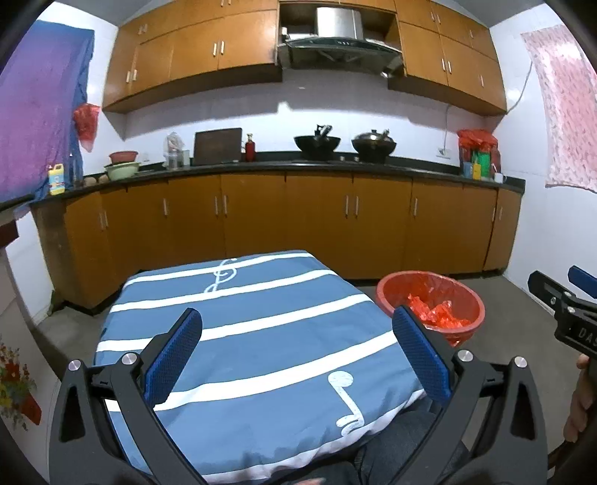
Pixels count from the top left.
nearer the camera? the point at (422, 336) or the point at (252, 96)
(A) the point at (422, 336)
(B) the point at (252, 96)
A
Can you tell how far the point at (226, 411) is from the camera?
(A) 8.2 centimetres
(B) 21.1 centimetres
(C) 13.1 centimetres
B
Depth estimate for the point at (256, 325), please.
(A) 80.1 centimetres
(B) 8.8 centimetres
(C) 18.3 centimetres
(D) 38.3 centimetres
D
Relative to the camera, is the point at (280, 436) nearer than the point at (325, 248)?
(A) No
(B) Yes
B
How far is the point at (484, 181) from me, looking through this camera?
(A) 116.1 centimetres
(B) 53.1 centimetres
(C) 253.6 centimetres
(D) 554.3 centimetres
A
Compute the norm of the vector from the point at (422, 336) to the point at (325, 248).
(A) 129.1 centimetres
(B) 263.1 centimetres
A
